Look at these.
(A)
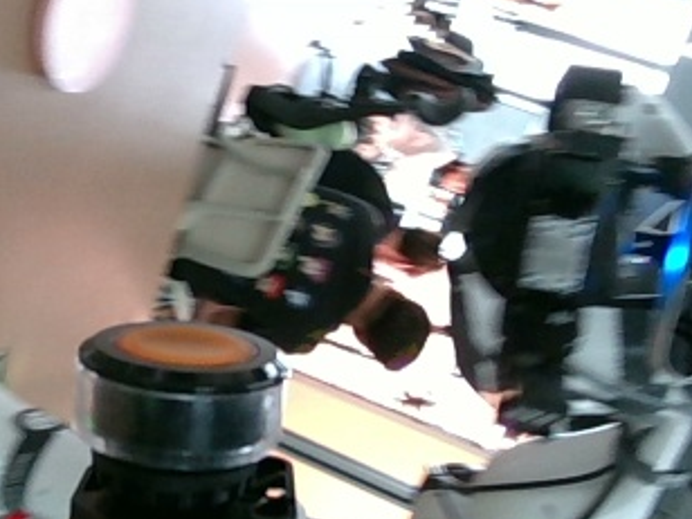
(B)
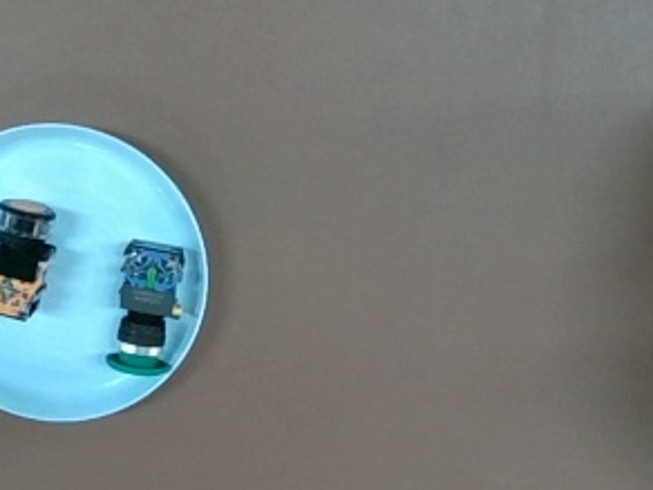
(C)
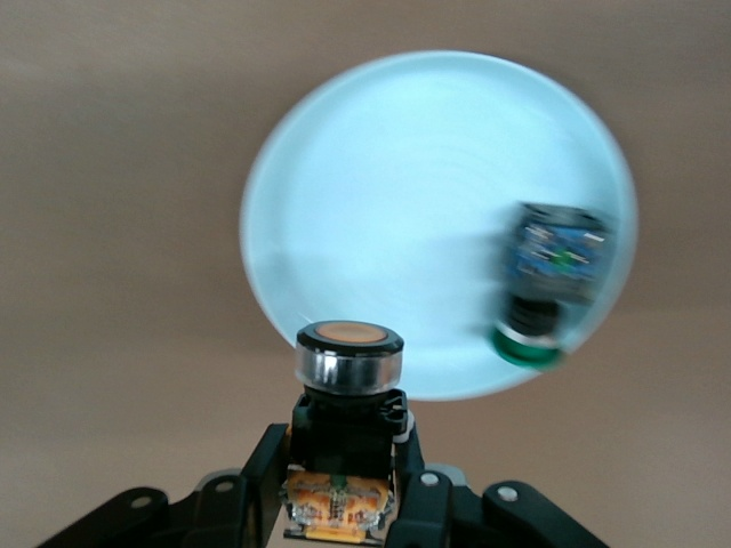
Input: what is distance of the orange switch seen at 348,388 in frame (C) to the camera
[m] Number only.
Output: 0.137
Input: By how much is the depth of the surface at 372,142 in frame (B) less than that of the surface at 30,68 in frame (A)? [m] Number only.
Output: 0.419
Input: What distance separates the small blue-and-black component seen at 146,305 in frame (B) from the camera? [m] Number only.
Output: 0.502
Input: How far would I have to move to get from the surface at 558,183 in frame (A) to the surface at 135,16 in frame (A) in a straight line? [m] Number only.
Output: 0.915
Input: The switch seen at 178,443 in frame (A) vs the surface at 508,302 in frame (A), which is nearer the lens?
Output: switch seen at 178,443 in frame (A)
